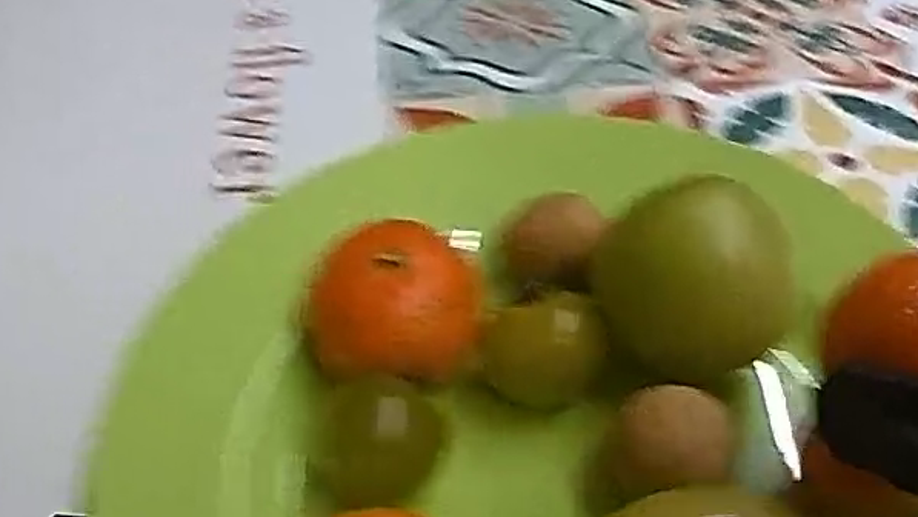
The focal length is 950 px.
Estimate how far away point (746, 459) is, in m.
0.209
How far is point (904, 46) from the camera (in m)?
0.333
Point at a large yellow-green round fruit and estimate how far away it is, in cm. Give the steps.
Pixel: (691, 277)
Opposite edges: (644, 198), (750, 361)
Size in the image = √((750 − 644)² + (361 − 198)²) = 194 px
Actual size ≈ 4.4 cm
Distance from the camera = focal length × actual size / size in the image = 950 × 4.4 / 194 = 21.5 cm
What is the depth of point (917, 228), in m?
0.265
